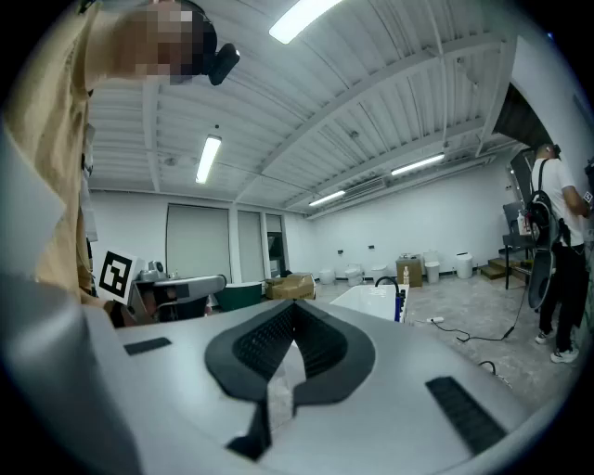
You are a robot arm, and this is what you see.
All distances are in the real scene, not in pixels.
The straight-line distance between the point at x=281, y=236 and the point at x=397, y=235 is 362.4cm.
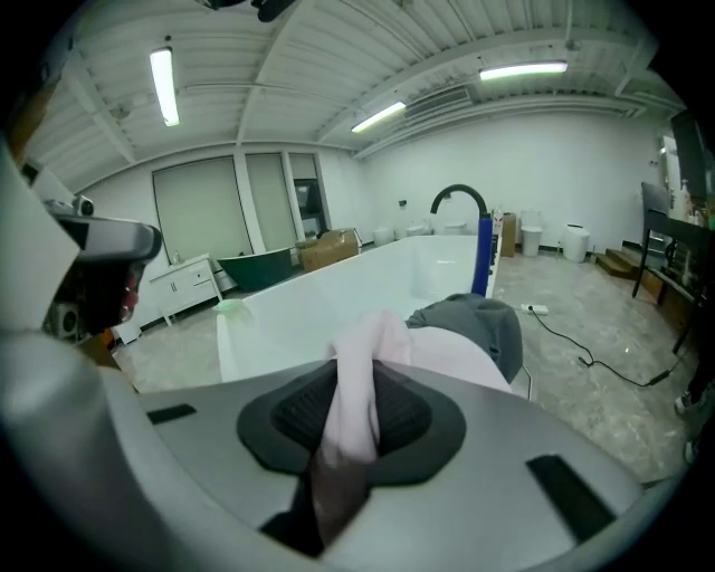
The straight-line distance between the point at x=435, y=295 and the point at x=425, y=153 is 347.0cm.
